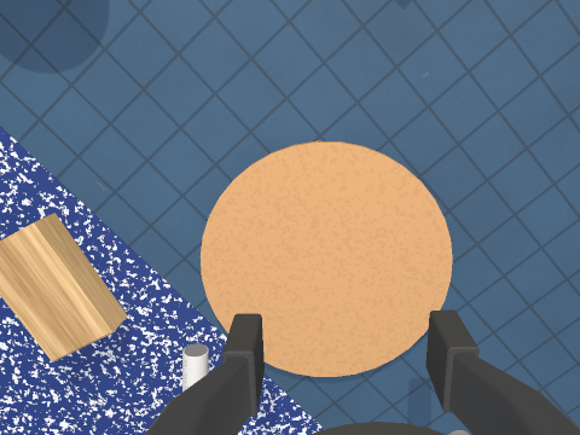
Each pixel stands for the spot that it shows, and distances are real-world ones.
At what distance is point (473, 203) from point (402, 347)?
6.6 cm

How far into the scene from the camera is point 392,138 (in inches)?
6.60

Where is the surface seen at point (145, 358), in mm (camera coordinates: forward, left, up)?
(202, 62, -61)

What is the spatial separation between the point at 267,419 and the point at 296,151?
12.3cm

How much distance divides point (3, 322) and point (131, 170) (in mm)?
90

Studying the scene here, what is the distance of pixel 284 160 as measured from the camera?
16.9cm

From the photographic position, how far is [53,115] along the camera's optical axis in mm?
175

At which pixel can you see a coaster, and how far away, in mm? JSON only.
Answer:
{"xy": [328, 256], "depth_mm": 178}

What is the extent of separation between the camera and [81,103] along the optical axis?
0.567 ft

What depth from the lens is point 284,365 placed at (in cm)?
19.3

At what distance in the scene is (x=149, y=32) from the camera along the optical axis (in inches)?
6.46

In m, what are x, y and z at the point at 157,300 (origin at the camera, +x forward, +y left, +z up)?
(0.194, 0.055, -0.034)

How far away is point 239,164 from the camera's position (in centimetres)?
17.5

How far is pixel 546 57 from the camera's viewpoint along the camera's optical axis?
15.5 cm

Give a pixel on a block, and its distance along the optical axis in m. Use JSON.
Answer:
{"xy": [51, 288], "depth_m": 0.179}

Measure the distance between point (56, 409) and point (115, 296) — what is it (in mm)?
65

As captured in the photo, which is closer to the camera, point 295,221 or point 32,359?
point 295,221

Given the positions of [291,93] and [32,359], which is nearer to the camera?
[291,93]
